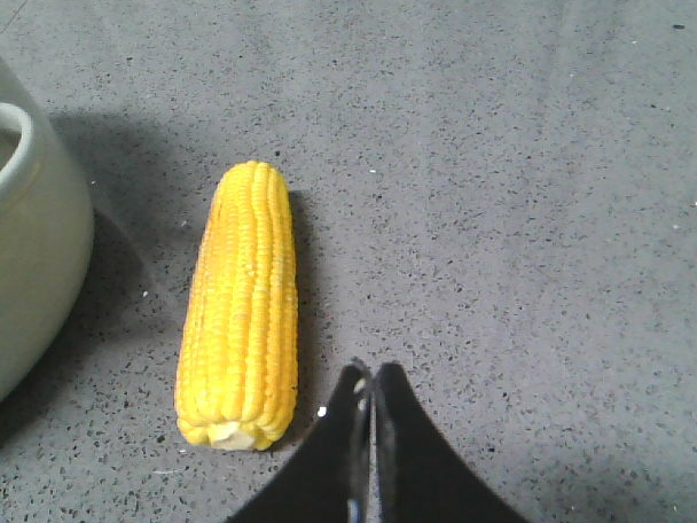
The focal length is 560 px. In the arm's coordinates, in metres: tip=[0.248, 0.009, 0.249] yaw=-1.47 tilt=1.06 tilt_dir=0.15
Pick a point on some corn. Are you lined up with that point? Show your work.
Corn: pixel (242, 304)
Going straight down, the gripper lands: below the picture
Offset right in the picture ≈ -0.065 m
Offset up in the picture ≈ 0.093 m
Picture right, in the arm's axes = (cos(yaw), sin(yaw)) = (cos(-1.47), sin(-1.47)) = (0.101, -0.995)
Picture up, in the arm's axes = (-sin(yaw), cos(yaw)) = (0.995, 0.101)
Move = offset right · picture right + offset up · picture up = -0.065 · (0.101, -0.995) + 0.093 · (0.995, 0.101) = (0.086, 0.074) m
New position = tip + move = (0.248, 0.009) + (0.086, 0.074) = (0.334, 0.083) m
Length of the move = √(0.086² + 0.074²) = 0.113 m
Lined up (within 0.02 m)? 0.113 ≥ 0.02, so no
